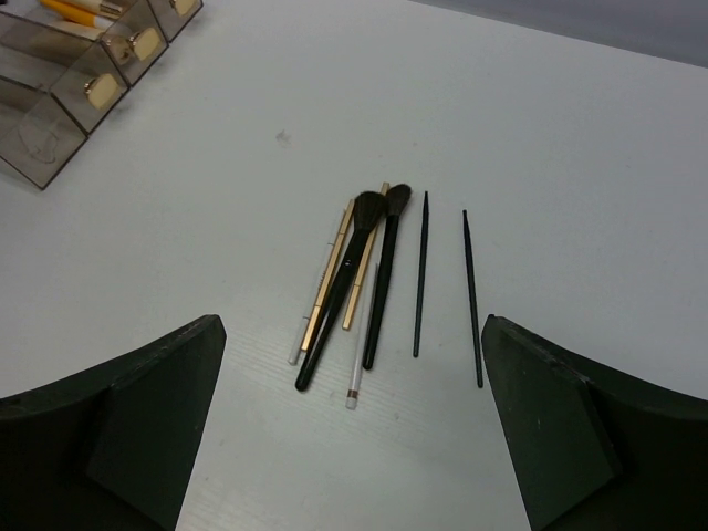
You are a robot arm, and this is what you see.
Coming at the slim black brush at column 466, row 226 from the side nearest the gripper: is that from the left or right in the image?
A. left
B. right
A

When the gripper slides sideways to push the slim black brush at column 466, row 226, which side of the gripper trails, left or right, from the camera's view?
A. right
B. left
B

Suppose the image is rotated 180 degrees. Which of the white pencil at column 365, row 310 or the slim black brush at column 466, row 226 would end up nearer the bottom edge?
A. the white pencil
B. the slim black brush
B

